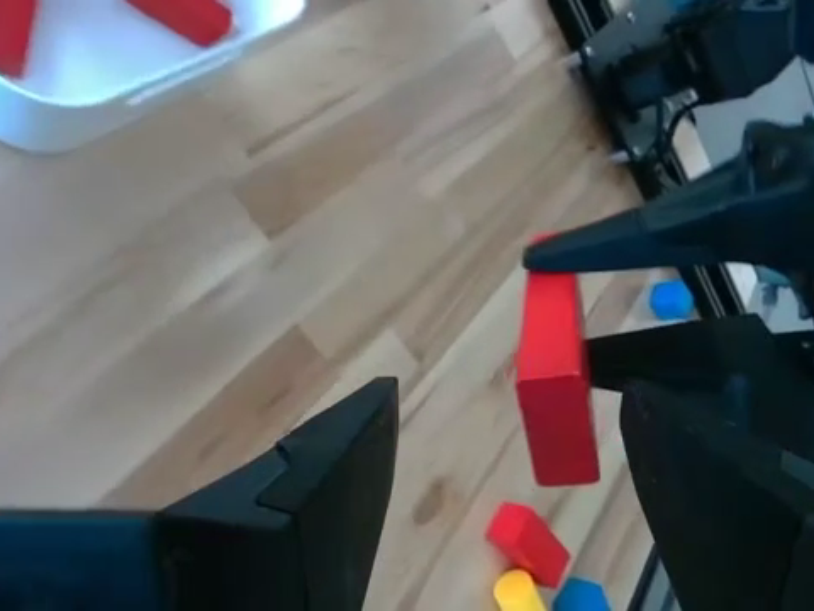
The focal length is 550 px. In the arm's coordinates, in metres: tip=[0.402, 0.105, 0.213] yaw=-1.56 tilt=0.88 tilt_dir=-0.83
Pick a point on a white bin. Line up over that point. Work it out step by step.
White bin: pixel (114, 65)
Where the gripper would land: (191, 412)
Error right in the image ≈ -0.053 m
Error up in the image ≈ 0.168 m
Image right, in the arm's axes = (cos(yaw), sin(yaw)) = (cos(-1.56), sin(-1.56)) = (0.011, -1.000)
Image up, in the arm's axes = (-sin(yaw), cos(yaw)) = (1.000, 0.011)
Move = error right * image right + error up * image up = -0.053 * (0.011, -1.000) + 0.168 * (1.000, 0.011) = (0.167, 0.055) m
New position = tip + move = (0.402, 0.105) + (0.167, 0.055) = (0.569, 0.160) m
Distance to move = sqrt(0.167^2 + 0.055^2) = 0.176 m
Already lined up (within 0.02 m)? 0.176 >= 0.02, so no
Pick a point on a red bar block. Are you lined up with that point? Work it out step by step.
Red bar block: pixel (521, 535)
Where the gripper would land: (191, 412)
Error right in the image ≈ 0.216 m
Error up in the image ≈ -0.084 m
Image right, in the arm's axes = (cos(yaw), sin(yaw)) = (cos(-1.56), sin(-1.56)) = (0.011, -1.000)
Image up, in the arm's axes = (-sin(yaw), cos(yaw)) = (1.000, 0.011)
Move = error right * image right + error up * image up = 0.216 * (0.011, -1.000) + (-0.084) * (1.000, 0.011) = (-0.082, -0.217) m
New position = tip + move = (0.402, 0.105) + (-0.082, -0.217) = (0.320, -0.112) m
Distance to move = sqrt((-0.082)^2 + (-0.217)^2) = 0.232 m
Lined up (within 0.02 m)? 0.232 >= 0.02, so no
